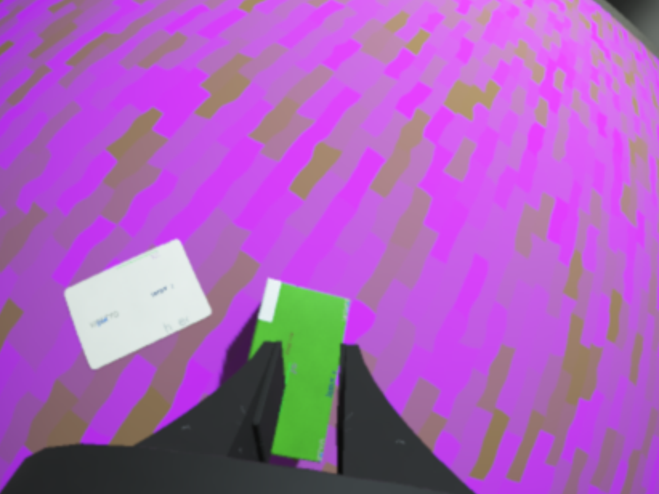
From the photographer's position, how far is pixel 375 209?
11.16 inches

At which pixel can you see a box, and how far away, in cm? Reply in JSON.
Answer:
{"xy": [305, 363], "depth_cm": 18.7}

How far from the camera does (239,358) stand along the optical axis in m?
0.23

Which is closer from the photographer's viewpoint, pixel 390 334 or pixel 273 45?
pixel 390 334

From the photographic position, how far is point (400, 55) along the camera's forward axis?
0.35m

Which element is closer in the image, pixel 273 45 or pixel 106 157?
pixel 106 157

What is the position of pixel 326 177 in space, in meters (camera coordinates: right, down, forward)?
(-0.003, -0.051, 0.284)

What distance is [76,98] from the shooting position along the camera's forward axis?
0.26m

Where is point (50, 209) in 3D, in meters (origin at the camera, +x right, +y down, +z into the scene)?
(-0.196, -0.023, 0.227)

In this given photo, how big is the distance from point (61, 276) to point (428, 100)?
333mm

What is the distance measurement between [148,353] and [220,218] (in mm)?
99

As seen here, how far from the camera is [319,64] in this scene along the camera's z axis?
32.5 cm

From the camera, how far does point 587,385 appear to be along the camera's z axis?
269 mm

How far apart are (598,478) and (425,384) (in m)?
0.20

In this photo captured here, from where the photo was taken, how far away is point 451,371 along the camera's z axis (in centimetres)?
25.1

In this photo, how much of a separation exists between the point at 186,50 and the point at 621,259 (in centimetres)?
47.1

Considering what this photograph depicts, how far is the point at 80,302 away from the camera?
21.2 centimetres

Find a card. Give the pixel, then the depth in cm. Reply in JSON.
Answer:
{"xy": [135, 303], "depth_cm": 22.1}

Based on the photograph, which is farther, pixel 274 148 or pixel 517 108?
pixel 517 108
